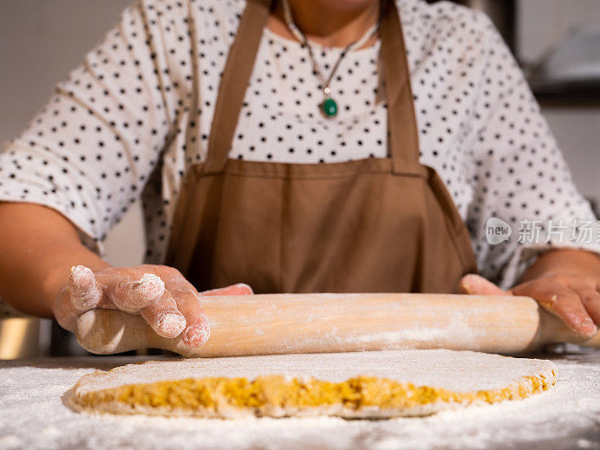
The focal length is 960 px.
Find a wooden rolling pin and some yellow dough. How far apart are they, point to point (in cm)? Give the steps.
Wooden rolling pin: at (345, 323), depth ≈ 80.5 cm
Yellow dough: at (313, 384), depth ≈ 63.7 cm
Difference across the image ≈ 3.4 cm
Depth difference = 80.5 − 63.7 = 16.8 cm
Straight-line distance = √(difference across the image² + depth difference²) = √(3.4² + 16.8²) = 17.1 cm
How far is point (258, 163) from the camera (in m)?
1.018
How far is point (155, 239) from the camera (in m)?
1.095
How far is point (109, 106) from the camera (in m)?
1.005
